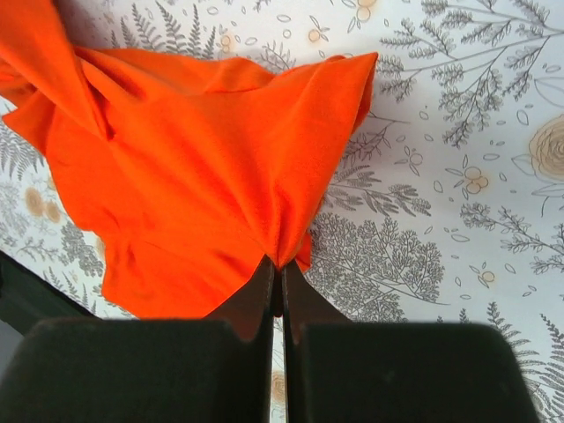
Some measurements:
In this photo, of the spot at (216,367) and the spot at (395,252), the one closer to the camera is the spot at (216,367).
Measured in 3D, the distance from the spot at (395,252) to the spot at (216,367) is 24.5 centimeters.
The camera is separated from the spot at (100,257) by 42.5 centimeters.
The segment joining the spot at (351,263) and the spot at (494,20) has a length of 18.6 centimeters.
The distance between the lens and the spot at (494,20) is 20.3 centimeters.
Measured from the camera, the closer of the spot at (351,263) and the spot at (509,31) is the spot at (509,31).
